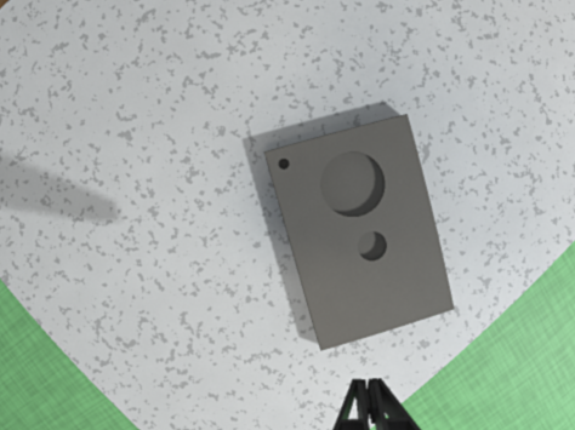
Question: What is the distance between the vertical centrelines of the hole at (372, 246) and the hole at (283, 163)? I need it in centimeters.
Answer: 7 cm

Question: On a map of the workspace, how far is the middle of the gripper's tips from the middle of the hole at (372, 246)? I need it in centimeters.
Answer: 5 cm

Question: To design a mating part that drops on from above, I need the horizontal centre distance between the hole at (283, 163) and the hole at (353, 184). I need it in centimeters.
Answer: 4 cm

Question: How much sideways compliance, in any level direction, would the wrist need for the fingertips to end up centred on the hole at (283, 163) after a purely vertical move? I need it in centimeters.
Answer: 9 cm

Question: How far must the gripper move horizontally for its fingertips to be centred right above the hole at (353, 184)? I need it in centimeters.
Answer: 7 cm

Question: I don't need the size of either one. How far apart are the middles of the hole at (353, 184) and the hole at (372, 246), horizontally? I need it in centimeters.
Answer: 4 cm

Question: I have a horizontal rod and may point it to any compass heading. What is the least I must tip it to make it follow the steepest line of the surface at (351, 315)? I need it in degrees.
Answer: 0 degrees

